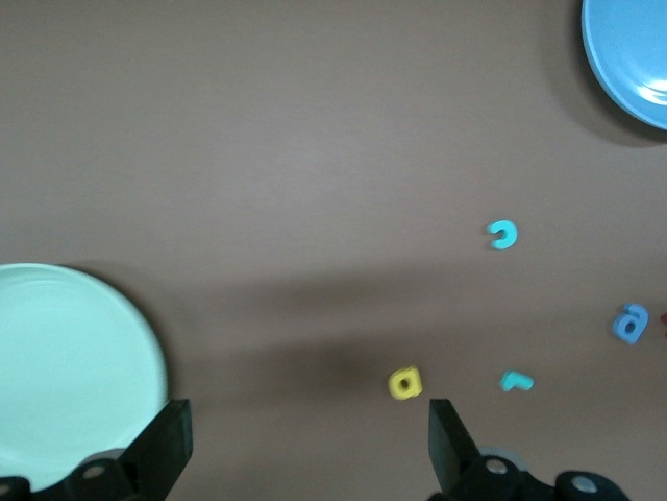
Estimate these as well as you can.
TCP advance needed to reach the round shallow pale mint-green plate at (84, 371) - 17 cm
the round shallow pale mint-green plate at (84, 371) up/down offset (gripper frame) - 5 cm down
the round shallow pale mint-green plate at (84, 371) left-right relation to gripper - Left
